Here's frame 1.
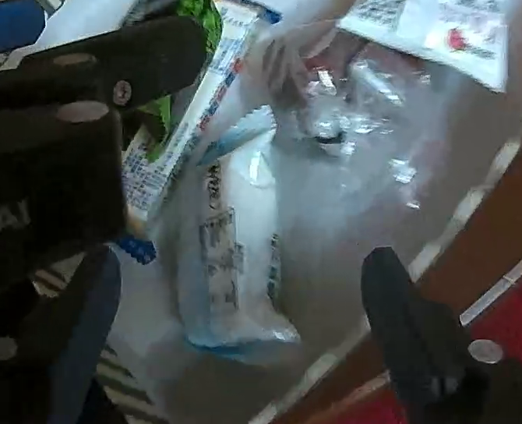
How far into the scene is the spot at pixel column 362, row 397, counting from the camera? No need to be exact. 6 in
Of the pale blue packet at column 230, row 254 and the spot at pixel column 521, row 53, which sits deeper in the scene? the spot at pixel column 521, row 53
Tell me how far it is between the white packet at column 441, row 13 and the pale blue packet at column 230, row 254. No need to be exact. 4 in
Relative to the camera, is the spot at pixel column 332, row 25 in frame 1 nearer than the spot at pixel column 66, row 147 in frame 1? no
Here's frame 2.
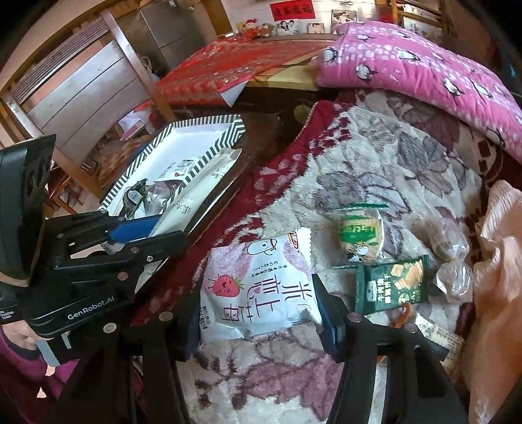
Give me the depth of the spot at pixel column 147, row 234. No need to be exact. 7 in
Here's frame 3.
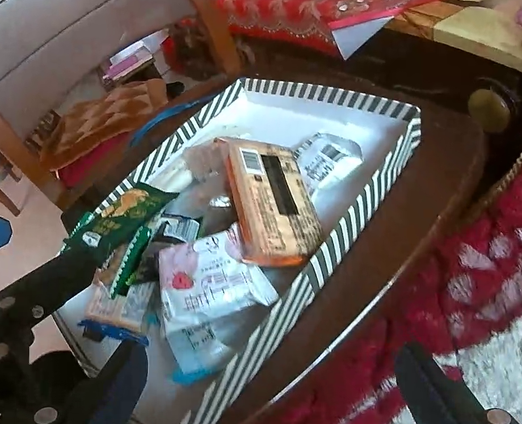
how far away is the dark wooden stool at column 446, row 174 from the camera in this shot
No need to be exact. 11 in
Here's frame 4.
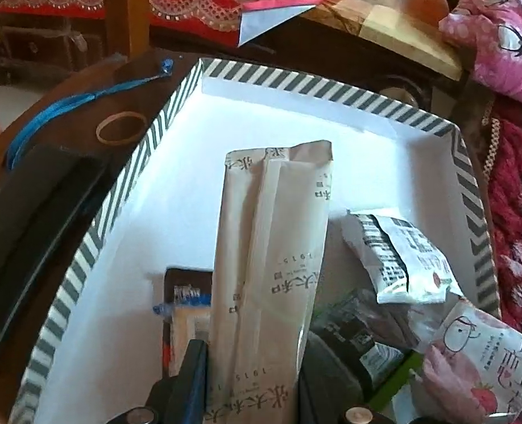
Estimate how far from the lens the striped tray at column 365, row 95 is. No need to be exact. 11 in
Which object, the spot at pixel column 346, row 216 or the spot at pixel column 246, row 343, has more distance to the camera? the spot at pixel column 346, row 216
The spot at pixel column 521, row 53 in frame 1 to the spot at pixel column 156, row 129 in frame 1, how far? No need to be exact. 6 in
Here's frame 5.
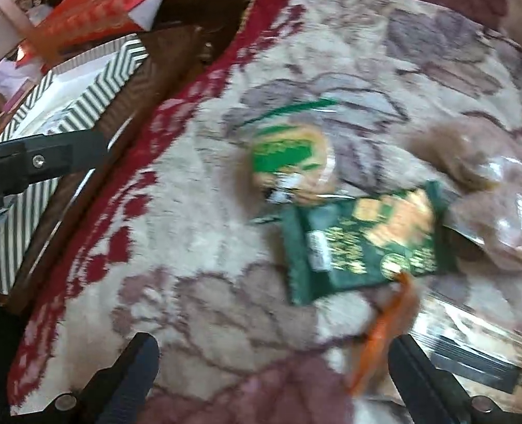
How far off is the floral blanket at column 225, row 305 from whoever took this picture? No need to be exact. 7 in
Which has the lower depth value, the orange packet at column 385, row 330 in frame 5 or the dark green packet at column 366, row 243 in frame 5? the orange packet
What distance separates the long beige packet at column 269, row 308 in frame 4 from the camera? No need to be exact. 4 in
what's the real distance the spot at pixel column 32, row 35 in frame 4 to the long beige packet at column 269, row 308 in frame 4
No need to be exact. 41 in
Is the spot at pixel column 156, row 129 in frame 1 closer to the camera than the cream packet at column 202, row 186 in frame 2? no
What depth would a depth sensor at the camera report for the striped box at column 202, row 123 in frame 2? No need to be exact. 16 in
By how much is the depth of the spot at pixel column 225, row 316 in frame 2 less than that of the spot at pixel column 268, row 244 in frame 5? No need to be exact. 4 in
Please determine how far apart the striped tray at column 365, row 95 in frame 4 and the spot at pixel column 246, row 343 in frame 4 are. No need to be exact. 9 in
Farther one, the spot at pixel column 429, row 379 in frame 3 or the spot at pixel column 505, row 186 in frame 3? the spot at pixel column 505, row 186 in frame 3
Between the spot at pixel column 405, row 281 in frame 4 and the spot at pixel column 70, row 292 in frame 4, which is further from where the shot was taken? the spot at pixel column 405, row 281 in frame 4
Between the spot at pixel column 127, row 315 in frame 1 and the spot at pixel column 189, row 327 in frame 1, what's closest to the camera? the spot at pixel column 189, row 327 in frame 1
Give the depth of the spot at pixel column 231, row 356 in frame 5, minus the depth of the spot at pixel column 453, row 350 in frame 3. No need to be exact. -1 in
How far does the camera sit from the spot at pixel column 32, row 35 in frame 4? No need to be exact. 29 in
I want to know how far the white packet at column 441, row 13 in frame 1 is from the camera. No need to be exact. 6 in
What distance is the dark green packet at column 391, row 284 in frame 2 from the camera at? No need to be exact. 6 in
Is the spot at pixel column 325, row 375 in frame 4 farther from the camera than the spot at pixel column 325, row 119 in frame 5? no
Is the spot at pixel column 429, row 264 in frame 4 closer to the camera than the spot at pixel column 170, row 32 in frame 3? yes
